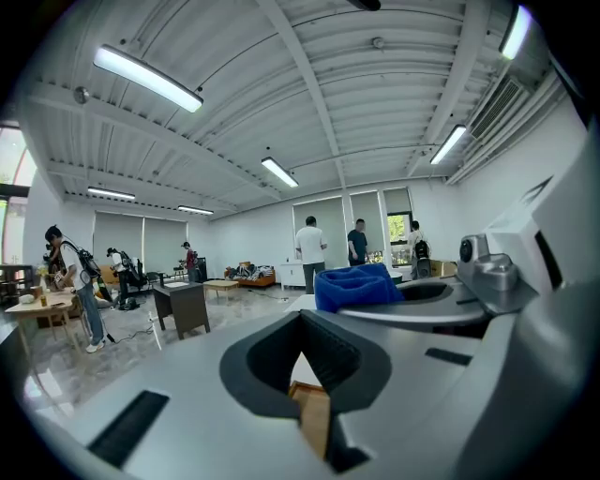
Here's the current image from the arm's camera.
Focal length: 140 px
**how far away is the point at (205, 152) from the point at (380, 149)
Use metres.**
2.99 meters

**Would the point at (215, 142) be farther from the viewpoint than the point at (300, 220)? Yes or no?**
no

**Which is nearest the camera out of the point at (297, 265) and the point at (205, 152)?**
the point at (205, 152)

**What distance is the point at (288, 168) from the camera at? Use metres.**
2.91 meters

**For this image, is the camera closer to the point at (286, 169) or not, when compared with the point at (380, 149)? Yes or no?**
no

